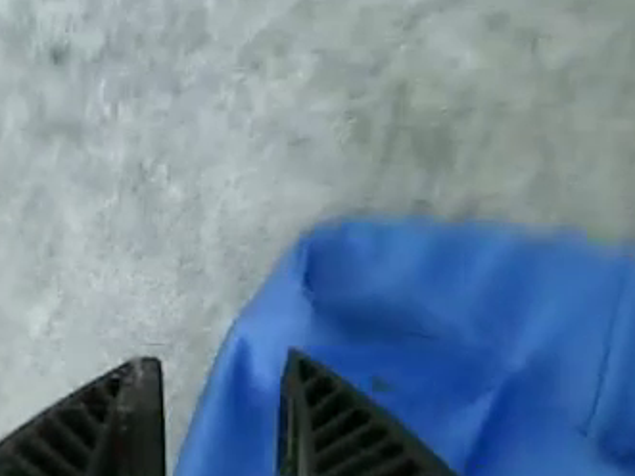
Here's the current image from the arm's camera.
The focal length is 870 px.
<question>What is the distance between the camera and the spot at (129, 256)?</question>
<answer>approx. 6.9 in</answer>
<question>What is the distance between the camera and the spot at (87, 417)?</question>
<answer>approx. 4.4 in</answer>
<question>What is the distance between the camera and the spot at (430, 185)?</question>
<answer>approx. 7.2 in</answer>
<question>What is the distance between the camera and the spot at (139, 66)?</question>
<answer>approx. 6.4 in</answer>
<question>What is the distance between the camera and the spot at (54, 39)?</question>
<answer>approx. 6.3 in</answer>
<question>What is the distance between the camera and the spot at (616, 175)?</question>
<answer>approx. 7.5 in</answer>
